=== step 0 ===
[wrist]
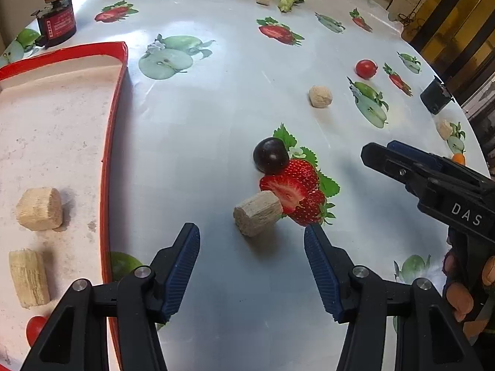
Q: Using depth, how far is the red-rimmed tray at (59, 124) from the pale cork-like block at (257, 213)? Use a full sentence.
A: The red-rimmed tray at (59, 124) and the pale cork-like block at (257, 213) sit about 0.189 m from each other.
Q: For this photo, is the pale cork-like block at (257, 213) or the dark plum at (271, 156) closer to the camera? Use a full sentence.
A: Comparing the pale cork-like block at (257, 213) and the dark plum at (271, 156), the smaller distance from the camera belongs to the pale cork-like block.
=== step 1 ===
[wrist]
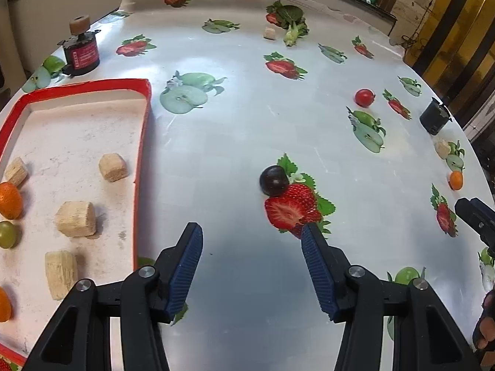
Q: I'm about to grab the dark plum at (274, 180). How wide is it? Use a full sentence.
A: A gripper closing on the dark plum at (274, 180) needs an opening of about 0.026 m.
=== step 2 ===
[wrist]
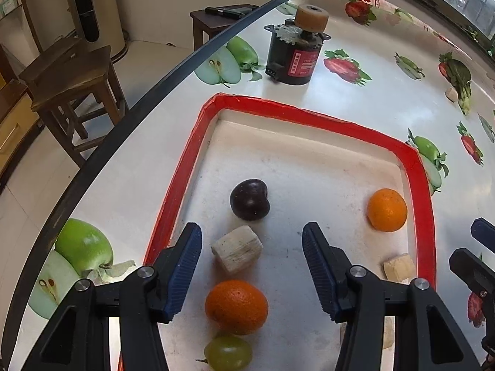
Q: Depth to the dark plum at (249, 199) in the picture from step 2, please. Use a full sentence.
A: The camera is separated from the dark plum at (249, 199) in the picture from step 2 by 0.145 m.
